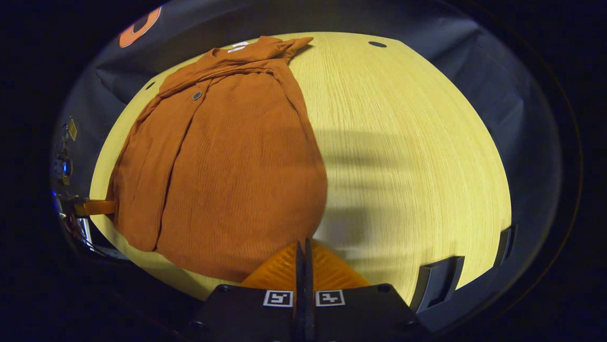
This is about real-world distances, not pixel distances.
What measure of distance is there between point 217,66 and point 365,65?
11.85 inches

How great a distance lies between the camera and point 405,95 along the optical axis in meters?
0.213

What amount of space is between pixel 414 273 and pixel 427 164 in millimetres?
135

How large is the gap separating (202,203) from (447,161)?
28.7 cm

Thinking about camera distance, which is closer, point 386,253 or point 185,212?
point 386,253

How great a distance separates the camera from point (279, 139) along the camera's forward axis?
0.600 ft

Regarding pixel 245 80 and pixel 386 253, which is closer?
pixel 386 253

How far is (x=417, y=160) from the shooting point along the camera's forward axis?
0.530 feet

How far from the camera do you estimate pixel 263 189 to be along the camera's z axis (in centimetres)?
15.8

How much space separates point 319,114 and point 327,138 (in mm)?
43

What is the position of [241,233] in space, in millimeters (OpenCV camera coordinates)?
(-57, 65, 140)

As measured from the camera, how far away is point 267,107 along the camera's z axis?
0.677 ft

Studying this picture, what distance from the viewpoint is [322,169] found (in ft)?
0.544

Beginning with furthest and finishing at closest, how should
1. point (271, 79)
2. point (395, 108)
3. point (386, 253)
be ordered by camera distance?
point (271, 79) → point (395, 108) → point (386, 253)

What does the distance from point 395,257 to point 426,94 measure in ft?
0.971

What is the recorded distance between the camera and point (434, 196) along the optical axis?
141mm

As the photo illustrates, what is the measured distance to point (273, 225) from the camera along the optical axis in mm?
144

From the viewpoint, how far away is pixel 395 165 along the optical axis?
162 mm

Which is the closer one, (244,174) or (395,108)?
(244,174)

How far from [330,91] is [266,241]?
23.1cm

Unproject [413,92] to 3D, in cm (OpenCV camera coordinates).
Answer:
(18.5, -15.2, 21.7)

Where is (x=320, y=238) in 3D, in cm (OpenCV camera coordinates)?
(1.5, 6.8, 14.0)

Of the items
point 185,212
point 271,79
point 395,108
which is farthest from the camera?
point 271,79
